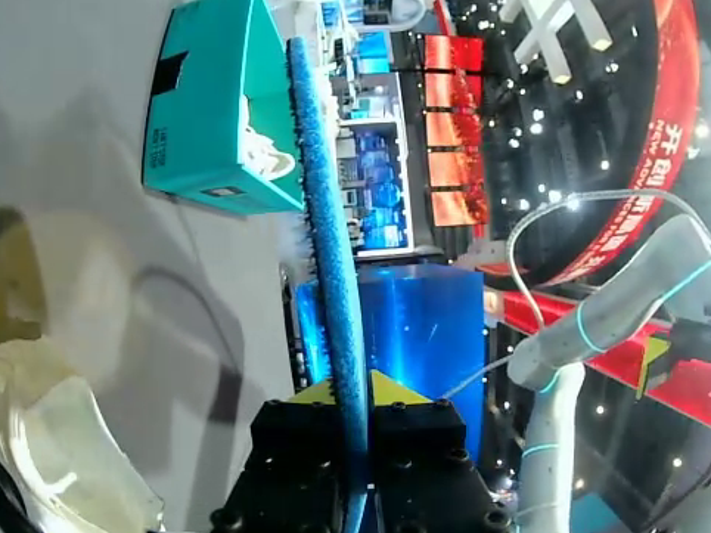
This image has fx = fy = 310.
Q: Could you estimate how far pixel (x=219, y=402) is from the camera in metres? Tell me briefly.
A: Roughly 0.46m from the viewpoint.
Q: Which has the larger depth value, pixel (x=282, y=141) or pixel (x=441, y=11)? Answer in a sentence.
A: Pixel (x=441, y=11) is the more distant one.
Q: Measure the straight-line distance from pixel (x=486, y=81) to pixel (x=632, y=182). In metres, please. Answer in a sentence.
A: My estimate is 4.63m.
